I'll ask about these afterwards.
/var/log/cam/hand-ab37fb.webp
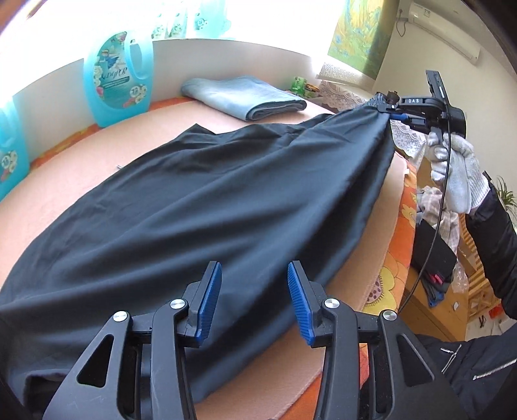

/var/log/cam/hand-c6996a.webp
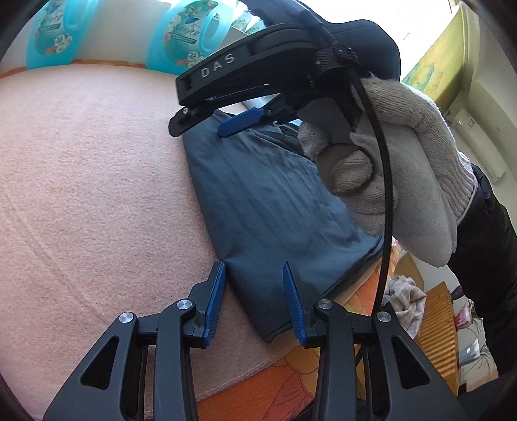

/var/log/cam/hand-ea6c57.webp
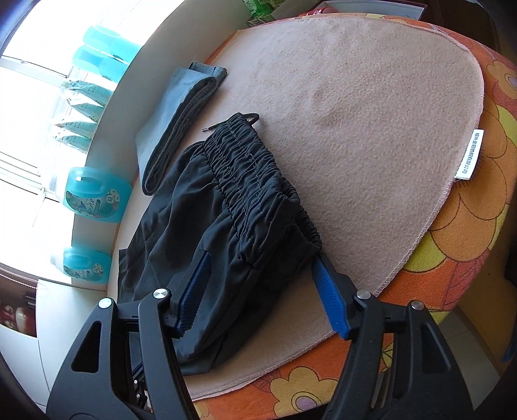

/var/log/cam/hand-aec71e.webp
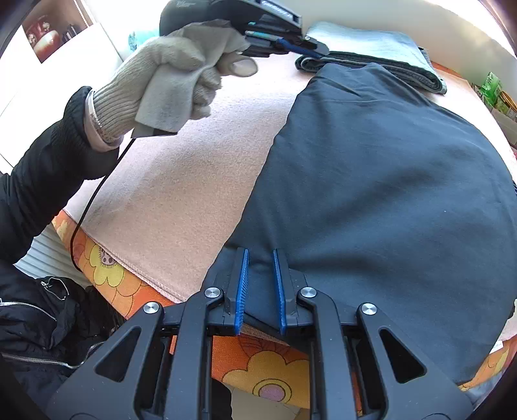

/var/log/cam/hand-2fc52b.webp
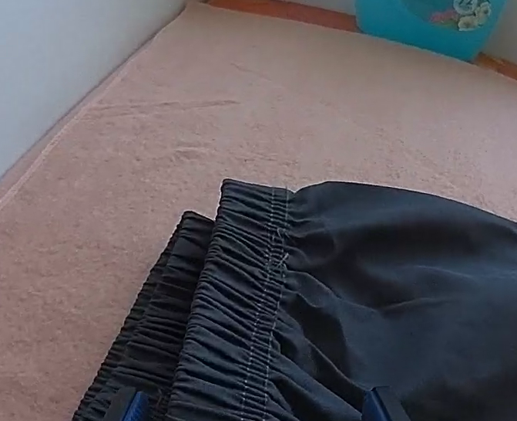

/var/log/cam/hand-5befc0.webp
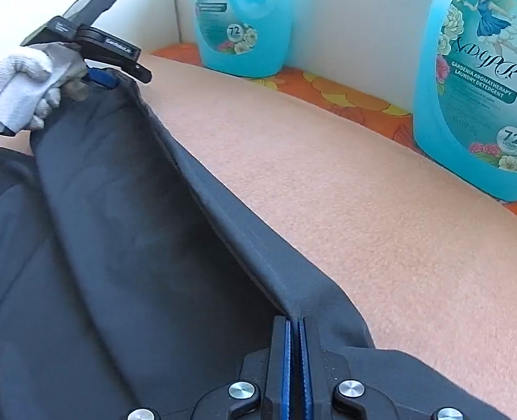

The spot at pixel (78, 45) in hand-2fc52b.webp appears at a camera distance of 10.6 inches.
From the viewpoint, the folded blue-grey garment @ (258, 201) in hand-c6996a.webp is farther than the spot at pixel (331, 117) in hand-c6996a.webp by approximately 3.4 inches.
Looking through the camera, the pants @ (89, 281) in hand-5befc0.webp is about 7.2 inches away.
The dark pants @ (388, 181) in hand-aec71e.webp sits 4.3 inches from the camera.
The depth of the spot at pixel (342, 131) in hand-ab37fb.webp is 10.4 inches.
